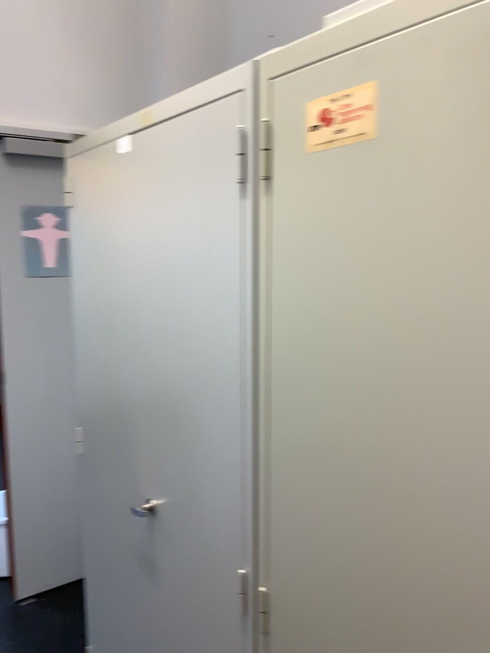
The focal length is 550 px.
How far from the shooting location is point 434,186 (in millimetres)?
623

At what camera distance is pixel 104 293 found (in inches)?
58.5

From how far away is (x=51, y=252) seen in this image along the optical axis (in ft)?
7.21

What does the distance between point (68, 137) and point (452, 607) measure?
1.57 meters

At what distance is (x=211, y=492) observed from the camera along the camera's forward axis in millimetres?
1080

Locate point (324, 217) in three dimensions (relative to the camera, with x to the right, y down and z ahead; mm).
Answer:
(114, -145, 774)

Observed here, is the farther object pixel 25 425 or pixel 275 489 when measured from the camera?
pixel 25 425

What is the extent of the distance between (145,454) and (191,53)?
171cm

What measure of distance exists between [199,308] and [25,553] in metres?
1.95

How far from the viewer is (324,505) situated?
0.83 m

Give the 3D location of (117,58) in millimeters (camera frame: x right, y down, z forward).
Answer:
(-546, -1124, 2355)

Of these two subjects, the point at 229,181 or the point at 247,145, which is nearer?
the point at 247,145

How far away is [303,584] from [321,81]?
0.77 m

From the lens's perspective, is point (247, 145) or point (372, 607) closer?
point (372, 607)

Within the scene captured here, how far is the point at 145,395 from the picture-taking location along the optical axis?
131cm

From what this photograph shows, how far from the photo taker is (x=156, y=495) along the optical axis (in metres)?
1.28

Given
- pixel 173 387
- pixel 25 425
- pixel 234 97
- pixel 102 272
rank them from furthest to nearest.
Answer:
pixel 25 425 > pixel 102 272 > pixel 173 387 > pixel 234 97

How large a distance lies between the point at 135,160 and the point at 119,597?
1316 mm

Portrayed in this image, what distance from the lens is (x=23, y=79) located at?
7.27 feet

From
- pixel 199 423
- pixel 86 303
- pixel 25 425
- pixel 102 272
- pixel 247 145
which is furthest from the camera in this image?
pixel 25 425

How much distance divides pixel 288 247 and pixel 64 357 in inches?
66.2

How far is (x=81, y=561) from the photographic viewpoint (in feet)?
7.69

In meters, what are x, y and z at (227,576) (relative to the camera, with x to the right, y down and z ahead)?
(-0.03, 0.52, 1.11)
